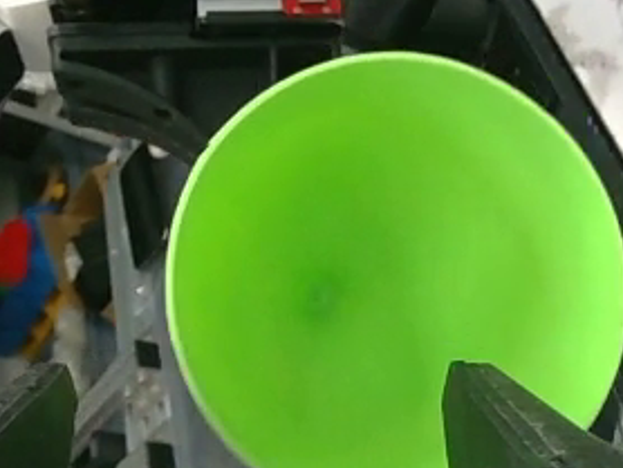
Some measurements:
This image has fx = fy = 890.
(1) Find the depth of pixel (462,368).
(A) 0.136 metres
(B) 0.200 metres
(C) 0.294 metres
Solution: (A)
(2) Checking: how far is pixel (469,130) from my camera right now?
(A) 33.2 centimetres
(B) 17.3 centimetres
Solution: (B)
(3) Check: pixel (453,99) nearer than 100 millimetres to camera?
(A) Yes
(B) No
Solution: (B)
